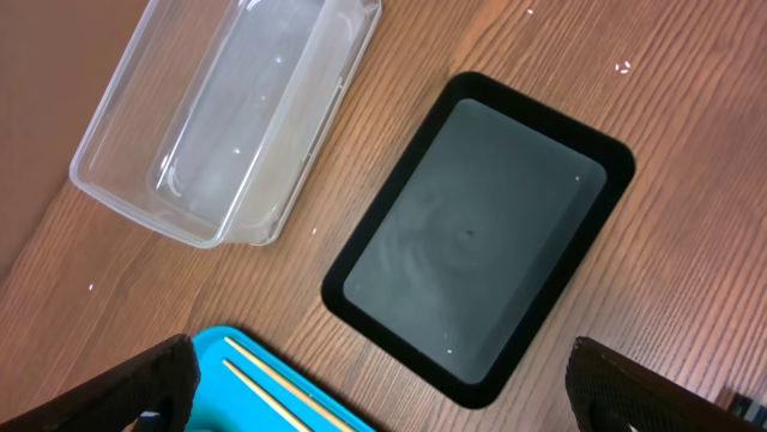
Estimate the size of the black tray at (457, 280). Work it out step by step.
True span ≈ 27.9 cm
Edge pixels: (397, 358), (554, 111)
Apparent span = √((554 - 397)² + (358 - 111)²) = 293 px
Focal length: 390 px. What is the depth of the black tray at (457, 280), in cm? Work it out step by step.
Depth = focal length × true span / apparent span = 390 × 27.9 / 293 = 37.1 cm
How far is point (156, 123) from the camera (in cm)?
44.7
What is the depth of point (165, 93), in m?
0.45
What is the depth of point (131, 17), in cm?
48.0
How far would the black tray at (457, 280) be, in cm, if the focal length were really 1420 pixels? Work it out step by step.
Depth = focal length × true span / apparent span = 1420 × 27.9 / 293 = 135.2 cm
